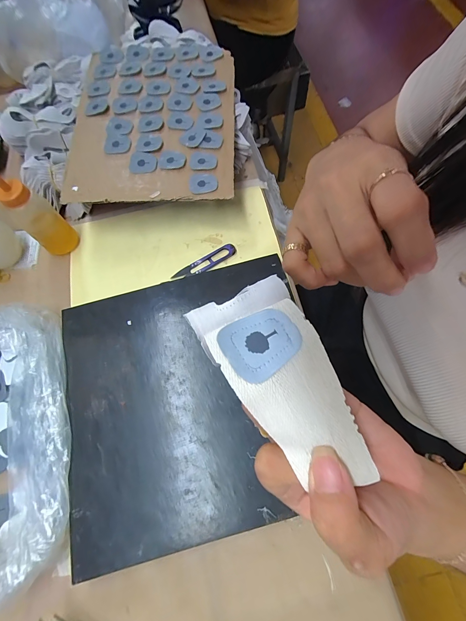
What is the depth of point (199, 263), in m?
0.403
